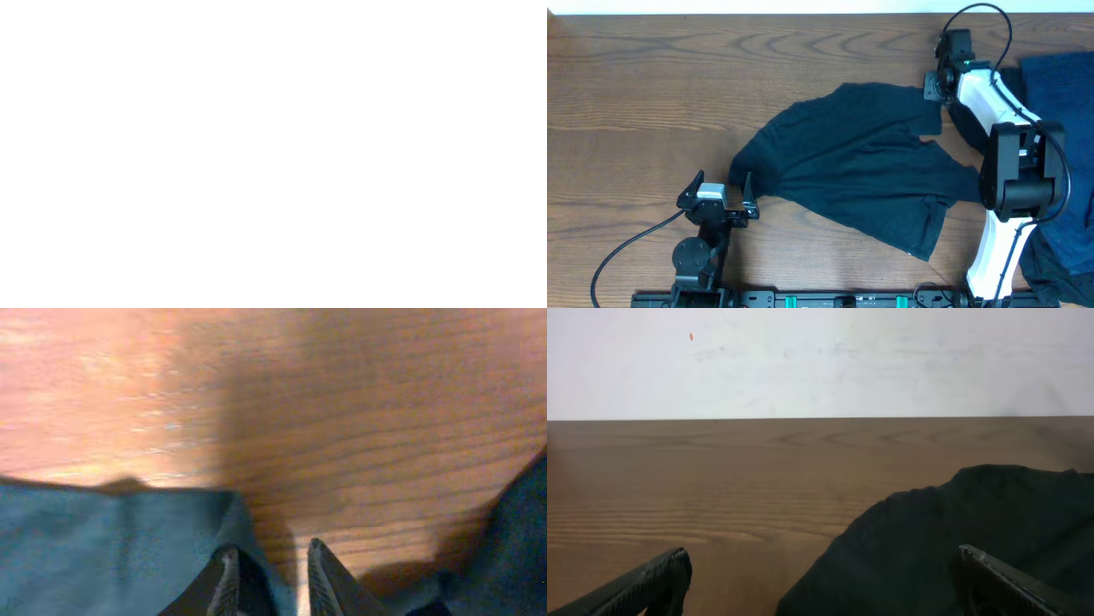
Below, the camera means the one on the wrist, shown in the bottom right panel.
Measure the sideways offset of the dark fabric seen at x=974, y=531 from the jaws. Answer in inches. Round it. right 7
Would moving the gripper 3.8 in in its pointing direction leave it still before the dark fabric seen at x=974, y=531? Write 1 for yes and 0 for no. 1
